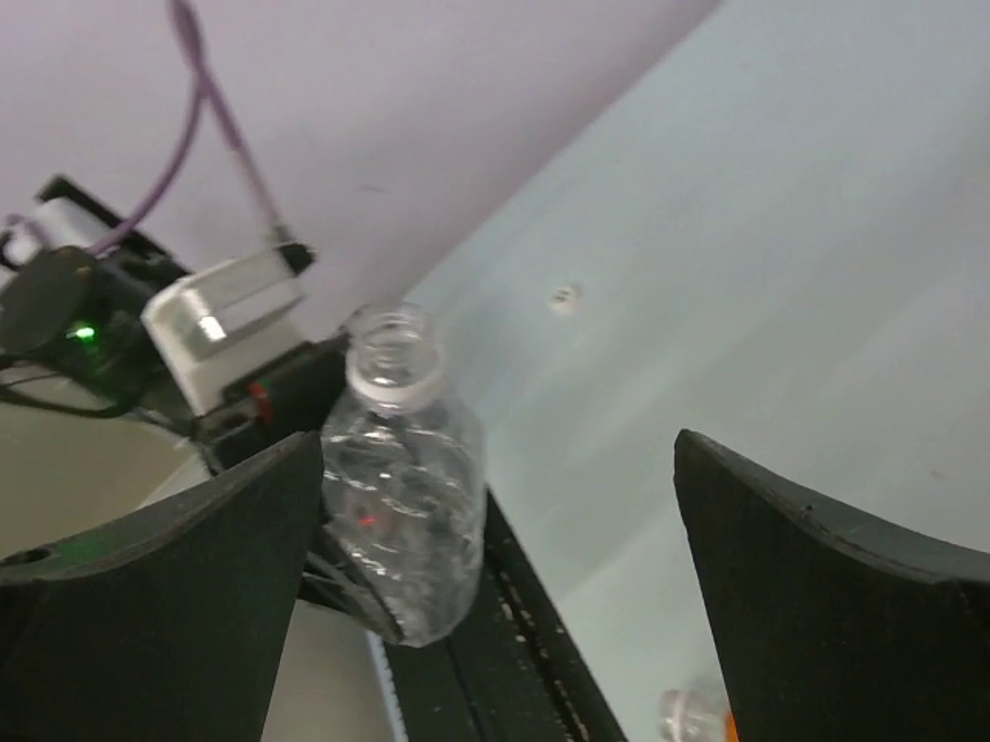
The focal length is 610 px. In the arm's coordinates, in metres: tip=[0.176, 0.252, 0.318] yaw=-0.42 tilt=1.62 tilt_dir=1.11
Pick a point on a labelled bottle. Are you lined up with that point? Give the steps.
Labelled bottle: pixel (404, 447)
Where the gripper would land if it went straight down: (795, 709)
Gap right in the image ≈ -0.053 m
Gap up in the image ≈ 0.033 m
Image right, in the arm's axes = (cos(yaw), sin(yaw)) = (cos(-0.42), sin(-0.42)) = (0.913, -0.408)
Image up, in the arm's axes = (-sin(yaw), cos(yaw)) = (0.408, 0.913)
Move = gap right * image right + gap up * image up = -0.053 * (0.913, -0.408) + 0.033 * (0.408, 0.913) = (-0.035, 0.052) m
New position = tip + move = (0.176, 0.252) + (-0.035, 0.052) = (0.141, 0.304) m
Distance to move = sqrt((-0.035)^2 + 0.052^2) = 0.063 m
Lined up (within 0.02 m)? 0.063 >= 0.02, so no
